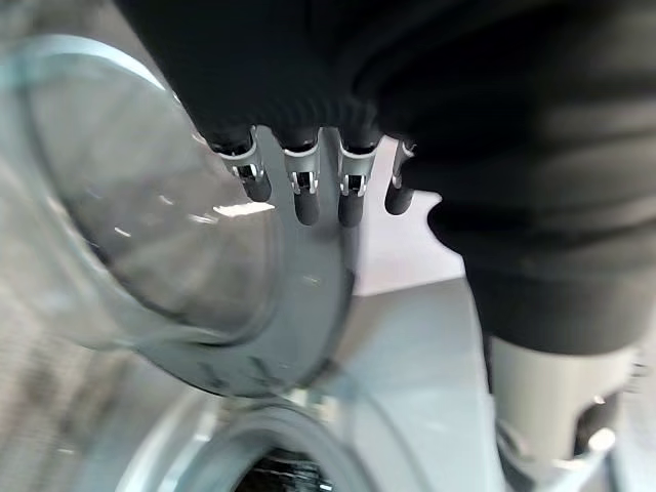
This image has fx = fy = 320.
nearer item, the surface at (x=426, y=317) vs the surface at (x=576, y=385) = The surface at (x=576, y=385)
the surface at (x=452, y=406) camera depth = 240 mm
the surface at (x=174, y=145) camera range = 248 mm
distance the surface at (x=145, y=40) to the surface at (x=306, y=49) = 35 mm
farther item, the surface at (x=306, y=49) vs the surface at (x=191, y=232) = The surface at (x=191, y=232)
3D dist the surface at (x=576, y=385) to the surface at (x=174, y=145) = 278 mm
